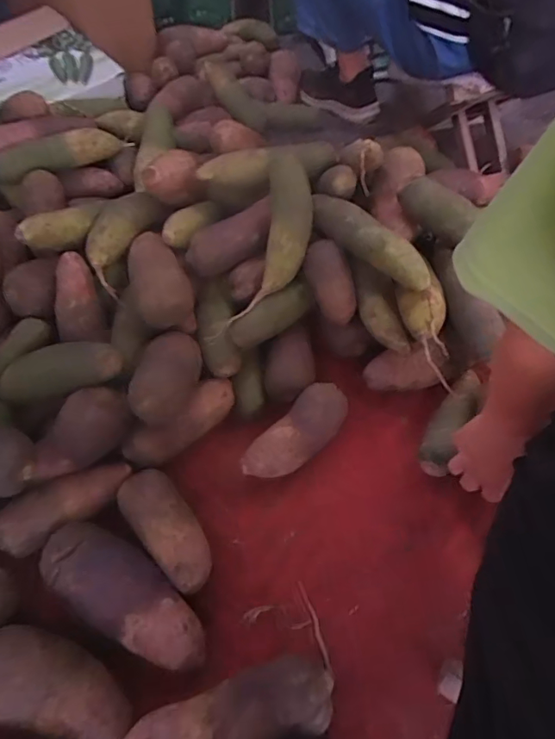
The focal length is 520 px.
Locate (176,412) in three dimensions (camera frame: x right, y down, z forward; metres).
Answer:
(-0.122, 0.051, 0.625)

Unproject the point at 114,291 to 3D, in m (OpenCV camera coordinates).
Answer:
(-0.221, -0.106, 0.702)

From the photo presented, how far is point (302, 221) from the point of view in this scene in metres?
0.723

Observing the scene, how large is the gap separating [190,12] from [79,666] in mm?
1668

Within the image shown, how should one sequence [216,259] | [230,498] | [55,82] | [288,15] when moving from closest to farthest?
1. [230,498]
2. [216,259]
3. [55,82]
4. [288,15]

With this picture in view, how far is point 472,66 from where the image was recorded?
2.843 ft

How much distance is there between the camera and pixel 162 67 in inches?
43.08

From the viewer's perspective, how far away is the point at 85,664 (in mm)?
504

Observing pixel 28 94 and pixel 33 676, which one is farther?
pixel 28 94

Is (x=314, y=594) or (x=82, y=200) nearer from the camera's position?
(x=314, y=594)

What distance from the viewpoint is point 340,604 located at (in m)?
0.573

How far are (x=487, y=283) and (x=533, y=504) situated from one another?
0.429ft

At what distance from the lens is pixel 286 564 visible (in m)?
0.605

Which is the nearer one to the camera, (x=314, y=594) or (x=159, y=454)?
(x=314, y=594)

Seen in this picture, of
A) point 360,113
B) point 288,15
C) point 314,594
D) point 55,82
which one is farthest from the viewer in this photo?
point 288,15

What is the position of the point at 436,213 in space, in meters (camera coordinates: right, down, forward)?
(0.215, -0.211, 0.700)

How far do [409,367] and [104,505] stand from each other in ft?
1.403

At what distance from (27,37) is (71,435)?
3.216 ft

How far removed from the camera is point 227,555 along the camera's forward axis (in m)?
0.616

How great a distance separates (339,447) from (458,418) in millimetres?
159

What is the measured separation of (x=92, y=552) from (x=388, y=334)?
1.446ft

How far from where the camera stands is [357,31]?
3.900 feet

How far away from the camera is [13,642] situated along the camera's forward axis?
499mm
